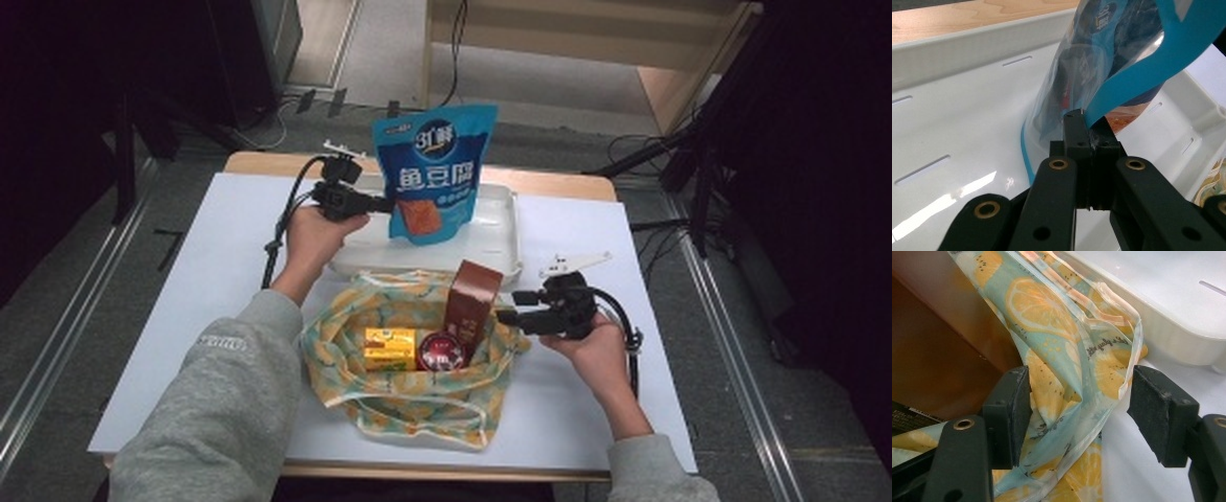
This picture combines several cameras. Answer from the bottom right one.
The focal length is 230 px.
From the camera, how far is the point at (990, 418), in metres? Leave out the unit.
0.070
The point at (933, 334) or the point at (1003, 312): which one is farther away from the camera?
point at (1003, 312)
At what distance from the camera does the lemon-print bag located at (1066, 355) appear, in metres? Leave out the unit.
0.107
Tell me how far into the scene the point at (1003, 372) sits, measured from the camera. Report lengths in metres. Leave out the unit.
0.092
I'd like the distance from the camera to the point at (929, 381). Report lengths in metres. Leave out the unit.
0.099
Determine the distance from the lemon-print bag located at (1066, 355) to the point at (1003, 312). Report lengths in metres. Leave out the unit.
0.045
